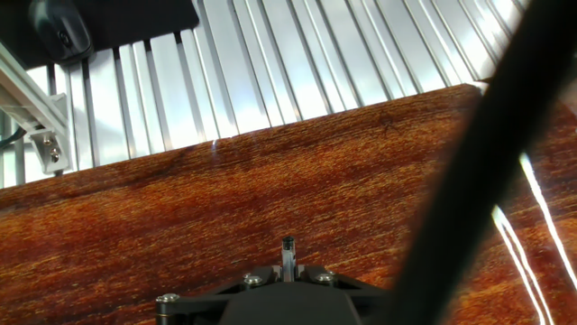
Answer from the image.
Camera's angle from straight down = 25 deg
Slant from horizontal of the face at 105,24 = 22 deg
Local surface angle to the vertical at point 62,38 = 59 deg
